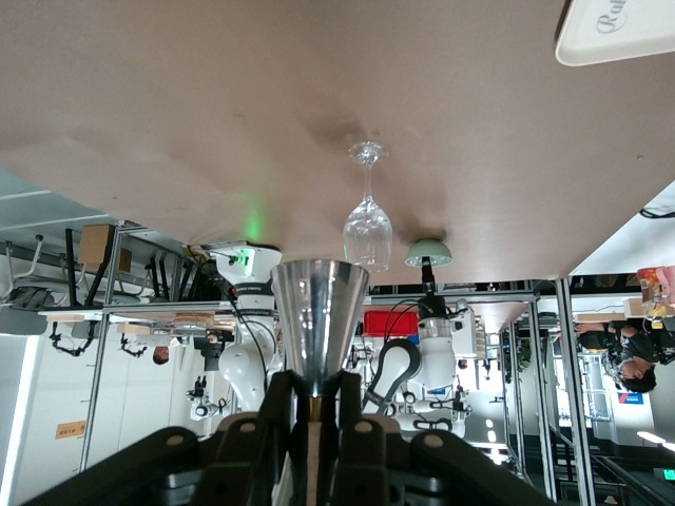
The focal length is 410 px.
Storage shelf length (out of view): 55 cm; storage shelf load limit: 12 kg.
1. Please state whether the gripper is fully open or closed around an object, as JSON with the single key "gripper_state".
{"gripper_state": "closed around an object"}
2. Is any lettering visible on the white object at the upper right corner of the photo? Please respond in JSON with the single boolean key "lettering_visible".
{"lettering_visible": true}
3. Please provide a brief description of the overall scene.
The photo appears upside down and shows a workspace with a brownish tabletop, on which a clear stemmed glass and a pale green object are visible. A black gripper in the foreground holds a shiny metal cone-shaped vessel. White robotic arms, metal frames and a person are visible in the background.
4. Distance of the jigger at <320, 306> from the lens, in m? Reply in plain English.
Maybe 0.146 m.
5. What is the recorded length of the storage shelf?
The recorded length of the storage shelf is 55 cm.
